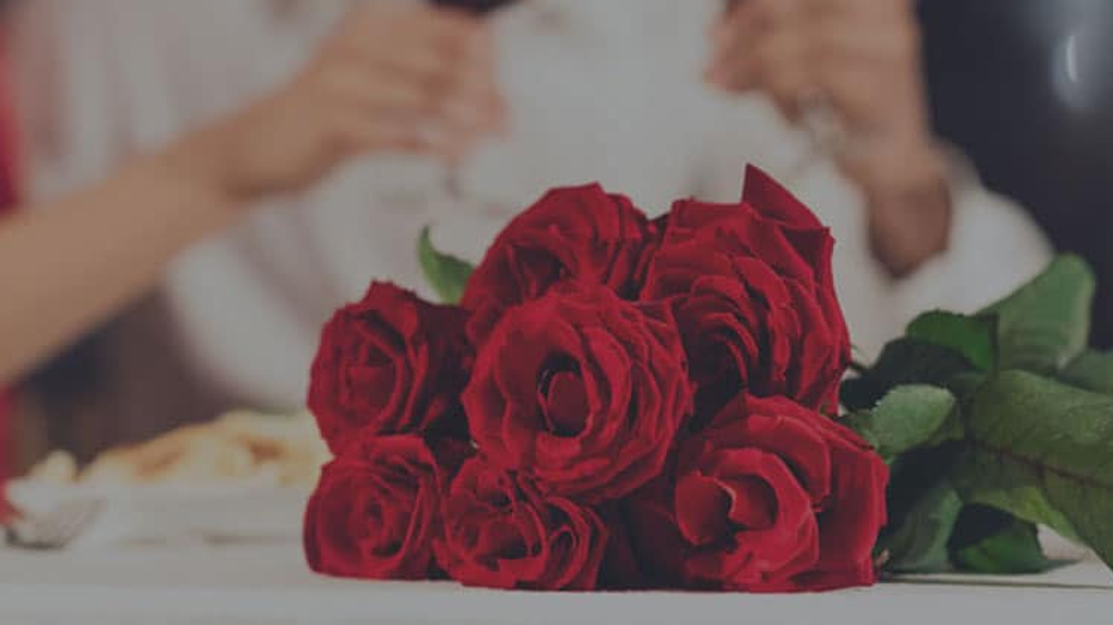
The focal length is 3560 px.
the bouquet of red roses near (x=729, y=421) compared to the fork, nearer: bouquet of red roses
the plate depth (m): 1.7
